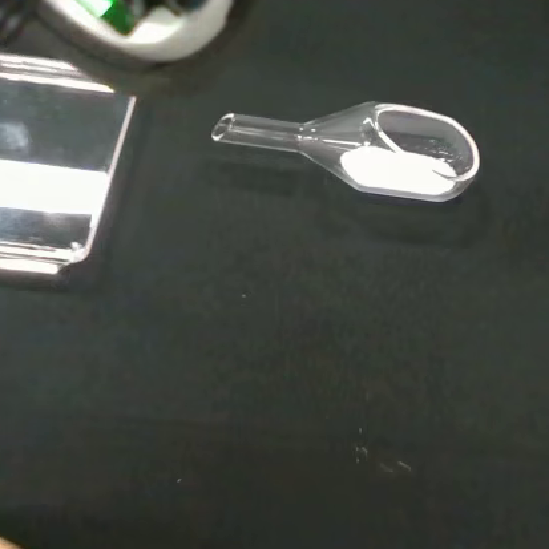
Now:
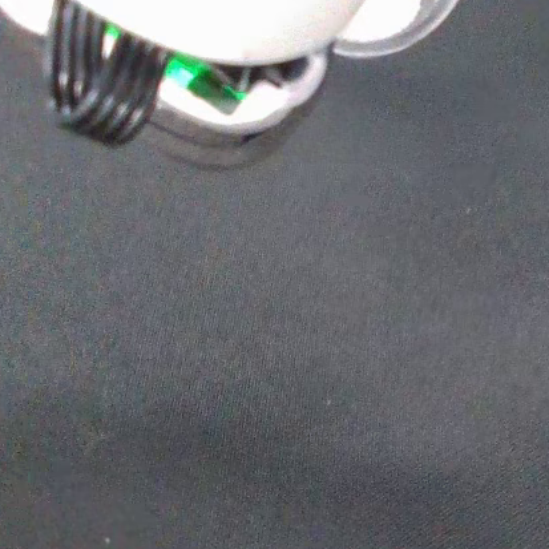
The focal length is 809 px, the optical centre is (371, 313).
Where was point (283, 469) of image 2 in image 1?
[458, 362]
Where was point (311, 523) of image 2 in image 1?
[476, 392]
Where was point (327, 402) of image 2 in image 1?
[480, 324]
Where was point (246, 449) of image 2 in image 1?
[435, 350]
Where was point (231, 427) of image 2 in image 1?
[426, 336]
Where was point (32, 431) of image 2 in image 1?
[314, 334]
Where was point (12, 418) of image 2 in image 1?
[301, 326]
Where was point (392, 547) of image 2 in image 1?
[523, 407]
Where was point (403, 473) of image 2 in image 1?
[527, 367]
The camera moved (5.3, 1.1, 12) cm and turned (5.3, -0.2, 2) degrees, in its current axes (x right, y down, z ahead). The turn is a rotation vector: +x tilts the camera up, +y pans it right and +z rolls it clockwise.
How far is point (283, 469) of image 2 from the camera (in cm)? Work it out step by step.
In image 1: (458, 362)
Lens distortion: small
Without the rotation = (458, 362) rotated by (-5.3, 0.2, -2) degrees = (465, 435)
Parallax in x = 465 - 283 = 182 px
Pixels from centre = 465 - 371 = 94 px
Depth = (focal length * move right - pixels from centre * move ahead) / parallax = (809 * 5.3 - 94 * 12) / 182 = (4287.7 - 1128) / 182 = 3159.7 / 182 = 17.4 cm
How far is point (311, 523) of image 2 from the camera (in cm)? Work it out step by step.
In image 1: (476, 392)
Lens distortion: small
Without the rotation = (476, 392) rotated by (-5.3, 0.2, -2) degrees = (484, 465)
Parallax in x = 484 - 311 = 173 px
Pixels from centre = 484 - 371 = 113 px
Depth = (focal length * move right - pixels from centre * move ahead) / parallax = (809 * 5.3 - 113 * 12) / 173 = (4287.7 - 1356) / 173 = 2931.7 / 173 = 16.9 cm
